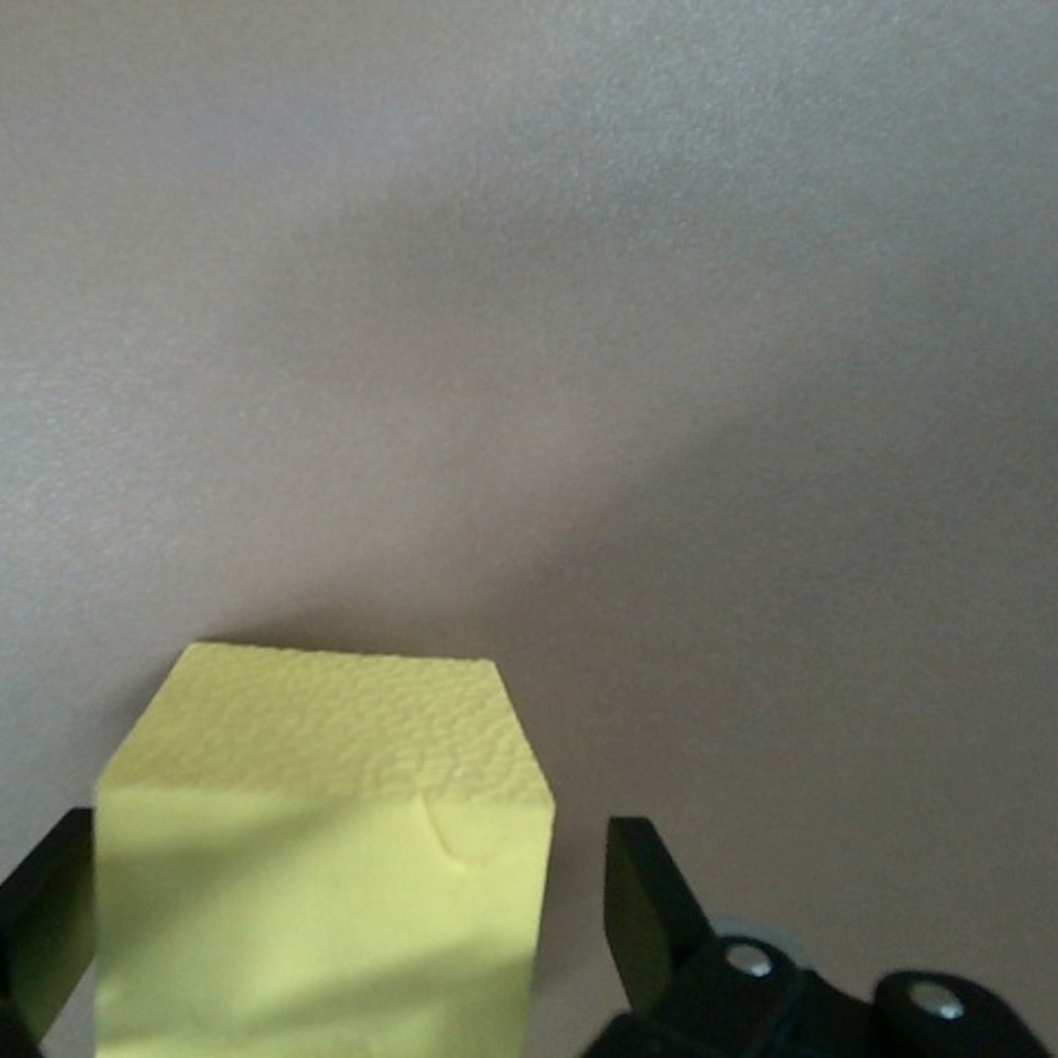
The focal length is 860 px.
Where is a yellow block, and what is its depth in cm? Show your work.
Pixel: (322, 825)
Edge pixels: (98, 850), (547, 850)
Size in the image = 547 - 98 = 449 px
Real size ≈ 5.9 cm
Depth = focal length × real size / size in the image = 860 × 5.9 / 449 = 11.3 cm
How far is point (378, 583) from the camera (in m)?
0.165
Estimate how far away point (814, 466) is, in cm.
16.4
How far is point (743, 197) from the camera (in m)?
0.154
